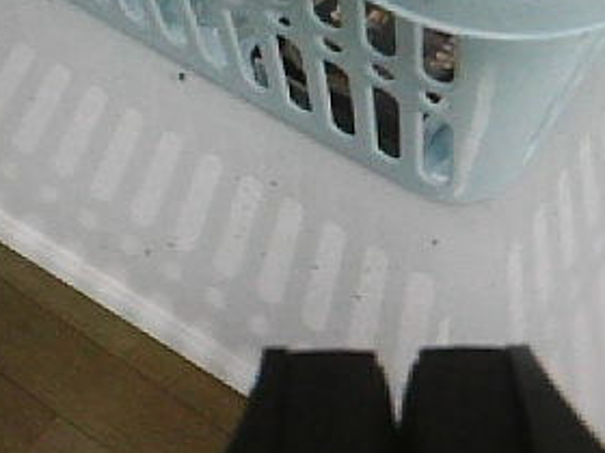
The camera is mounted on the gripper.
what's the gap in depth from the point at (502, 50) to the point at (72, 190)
14.0 centimeters.
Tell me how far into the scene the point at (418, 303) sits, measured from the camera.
39.5 centimeters.
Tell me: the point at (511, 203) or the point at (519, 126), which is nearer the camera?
The point at (519, 126).
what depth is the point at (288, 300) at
39.8 centimeters.
